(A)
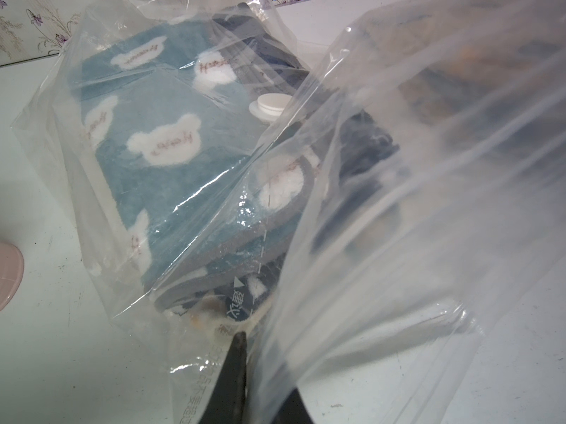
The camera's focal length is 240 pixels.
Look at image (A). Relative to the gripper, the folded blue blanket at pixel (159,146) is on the left.
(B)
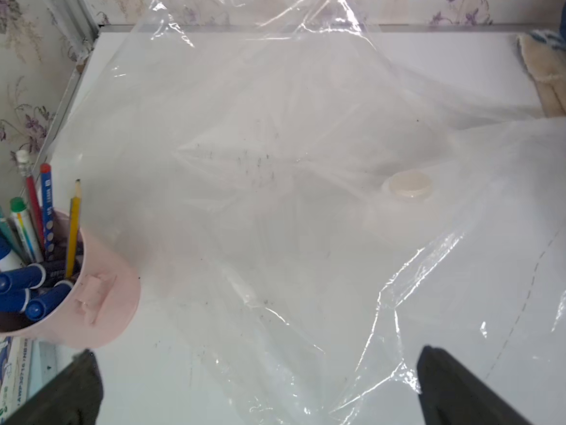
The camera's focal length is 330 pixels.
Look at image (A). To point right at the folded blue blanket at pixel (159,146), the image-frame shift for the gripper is up.
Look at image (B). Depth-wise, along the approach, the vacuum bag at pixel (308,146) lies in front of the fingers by 12.9 inches.
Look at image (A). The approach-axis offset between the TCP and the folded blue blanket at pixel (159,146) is 5.8 inches.
